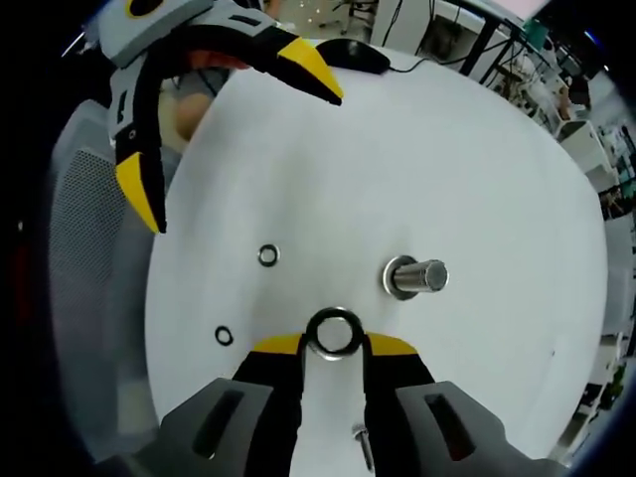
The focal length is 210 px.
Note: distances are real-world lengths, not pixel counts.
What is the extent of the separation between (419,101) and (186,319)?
367mm

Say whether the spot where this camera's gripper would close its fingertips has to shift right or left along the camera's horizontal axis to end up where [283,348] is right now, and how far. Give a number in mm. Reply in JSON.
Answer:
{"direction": "left", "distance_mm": 23}

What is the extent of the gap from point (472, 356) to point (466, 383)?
3.3 centimetres

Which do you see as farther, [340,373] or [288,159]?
[288,159]

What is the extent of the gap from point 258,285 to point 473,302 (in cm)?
20.4

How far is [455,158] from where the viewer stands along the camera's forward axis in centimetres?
19.5

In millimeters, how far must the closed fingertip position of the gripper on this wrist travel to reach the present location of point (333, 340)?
40

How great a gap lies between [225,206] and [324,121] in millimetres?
134

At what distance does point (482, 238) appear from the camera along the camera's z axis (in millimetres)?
179

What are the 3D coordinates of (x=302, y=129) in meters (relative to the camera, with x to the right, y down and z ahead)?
(-0.024, -0.118, 0.196)

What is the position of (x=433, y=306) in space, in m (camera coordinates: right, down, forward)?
(0.097, 0.057, 0.166)

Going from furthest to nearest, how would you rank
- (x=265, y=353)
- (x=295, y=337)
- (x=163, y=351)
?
(x=163, y=351), (x=295, y=337), (x=265, y=353)

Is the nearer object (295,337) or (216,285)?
(295,337)

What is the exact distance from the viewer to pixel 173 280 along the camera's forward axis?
166 mm

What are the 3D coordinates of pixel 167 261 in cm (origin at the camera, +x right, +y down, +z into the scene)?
(-16.0, 1.9, 16.9)

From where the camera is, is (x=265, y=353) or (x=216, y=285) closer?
(x=265, y=353)

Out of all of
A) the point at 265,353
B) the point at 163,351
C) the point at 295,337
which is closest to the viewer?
the point at 265,353

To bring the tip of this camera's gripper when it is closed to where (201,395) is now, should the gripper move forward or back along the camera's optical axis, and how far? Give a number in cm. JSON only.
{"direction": "back", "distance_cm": 8.1}

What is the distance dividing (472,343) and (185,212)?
0.322m

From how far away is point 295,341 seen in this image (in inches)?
3.70

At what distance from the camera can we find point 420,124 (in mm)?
202

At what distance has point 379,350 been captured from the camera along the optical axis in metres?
0.086

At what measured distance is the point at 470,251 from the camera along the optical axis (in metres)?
0.176

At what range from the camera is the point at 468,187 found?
18.9cm

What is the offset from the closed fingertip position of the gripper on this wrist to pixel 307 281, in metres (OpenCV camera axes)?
(-0.019, -0.030, 0.043)

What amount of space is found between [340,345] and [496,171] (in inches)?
10.89

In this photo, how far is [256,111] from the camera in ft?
0.661
